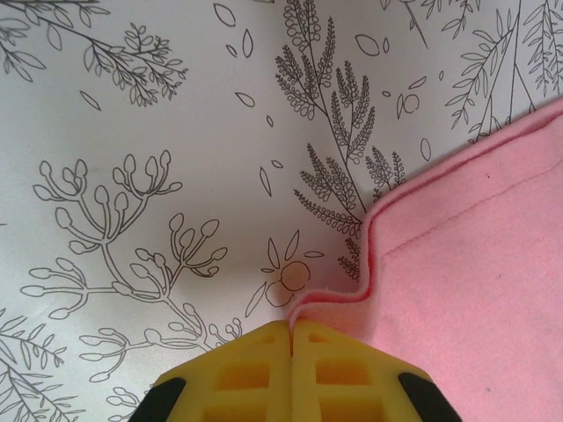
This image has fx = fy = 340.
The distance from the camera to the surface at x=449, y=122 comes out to 11.6 cm.
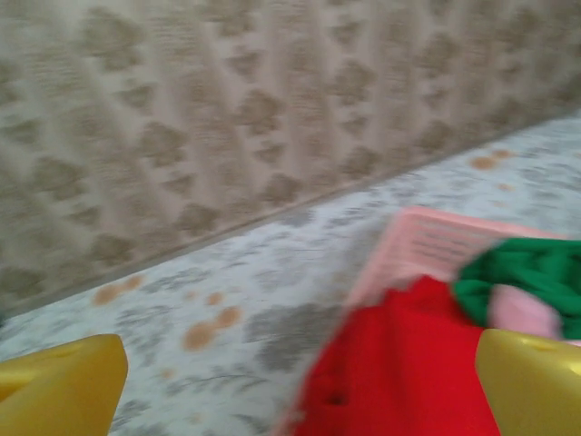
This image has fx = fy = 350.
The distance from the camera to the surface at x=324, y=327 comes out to 40.1 cm.
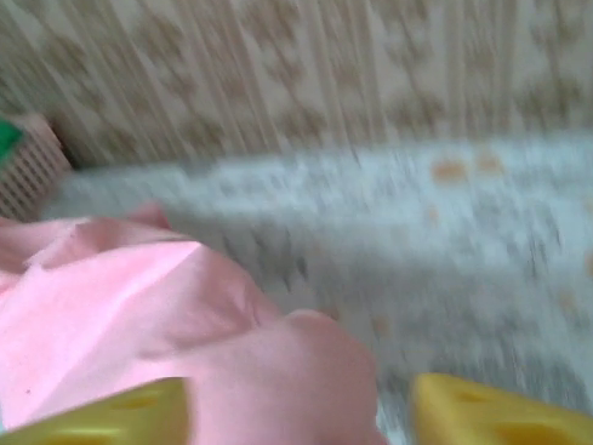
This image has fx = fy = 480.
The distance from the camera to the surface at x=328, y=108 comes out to 57.3 cm.
